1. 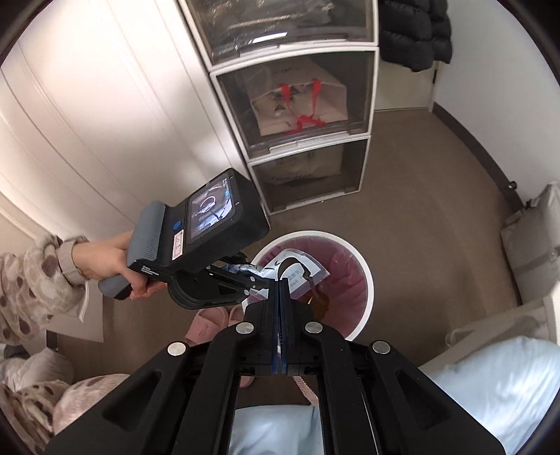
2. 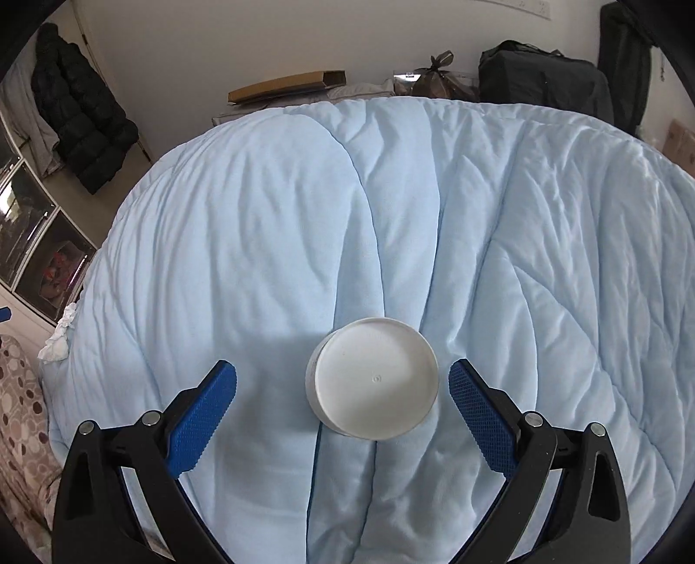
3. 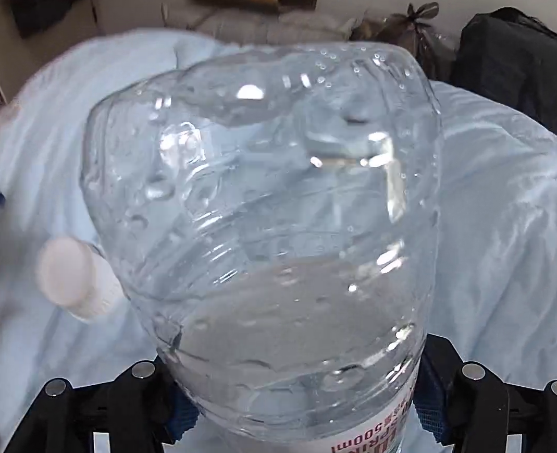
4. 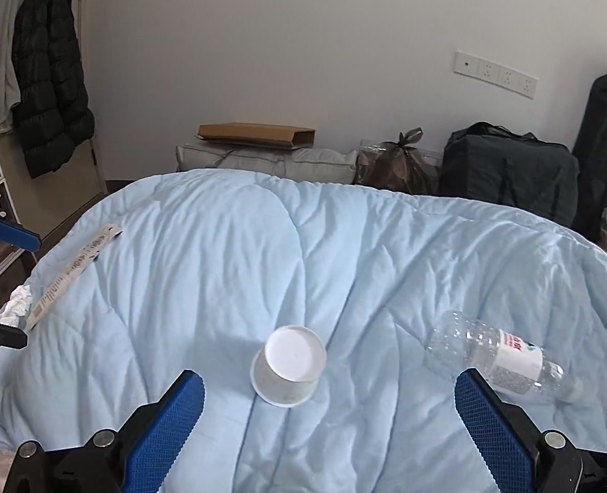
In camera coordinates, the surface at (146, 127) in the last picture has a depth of 144.7 cm.
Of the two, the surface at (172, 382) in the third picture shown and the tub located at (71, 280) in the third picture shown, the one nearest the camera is the surface at (172, 382) in the third picture shown.
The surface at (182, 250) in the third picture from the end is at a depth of 17.6 cm.
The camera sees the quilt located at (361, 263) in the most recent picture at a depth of 42.0 cm.
